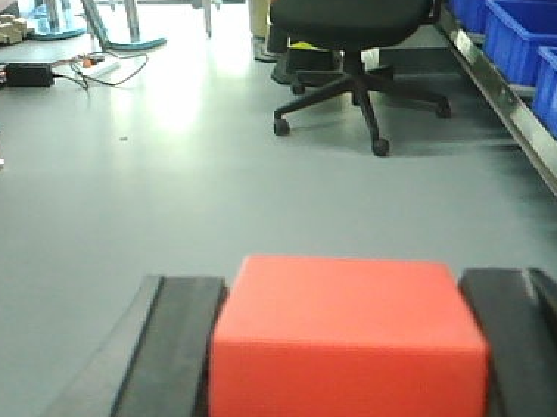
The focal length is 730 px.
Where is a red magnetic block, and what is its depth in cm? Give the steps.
Pixel: (349, 363)
Endpoints: (211, 377), (487, 377)
Apparent size = 487 − 211 = 276 px
Actual size ≈ 3.2 cm
Distance = focal length × actual size ÷ apparent size = 730 × 3.2 ÷ 276 = 8.5 cm
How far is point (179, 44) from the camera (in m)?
3.42
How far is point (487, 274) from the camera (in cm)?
10.2
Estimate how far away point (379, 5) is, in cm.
234.3
